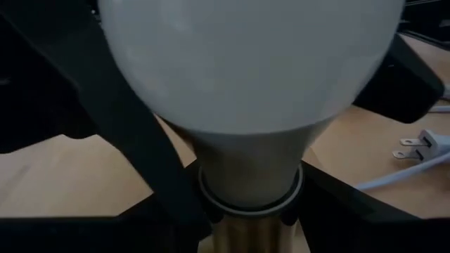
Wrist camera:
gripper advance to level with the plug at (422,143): 6 centimetres
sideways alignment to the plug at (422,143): right 14 centimetres
